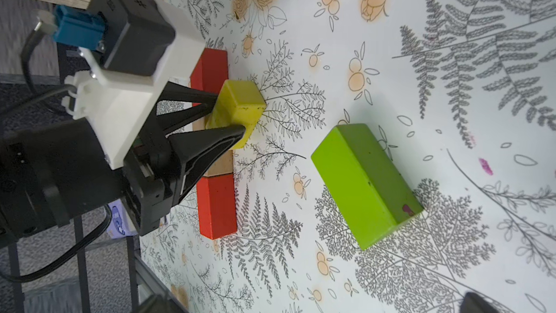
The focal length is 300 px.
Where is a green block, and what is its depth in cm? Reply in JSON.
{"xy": [368, 189], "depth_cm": 15.9}
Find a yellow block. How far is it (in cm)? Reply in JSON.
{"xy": [241, 106], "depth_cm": 25.5}
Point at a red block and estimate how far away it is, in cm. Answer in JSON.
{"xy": [210, 68], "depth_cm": 29.6}
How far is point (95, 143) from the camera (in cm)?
18.9
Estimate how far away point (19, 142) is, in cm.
16.8
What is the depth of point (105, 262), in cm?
60.2
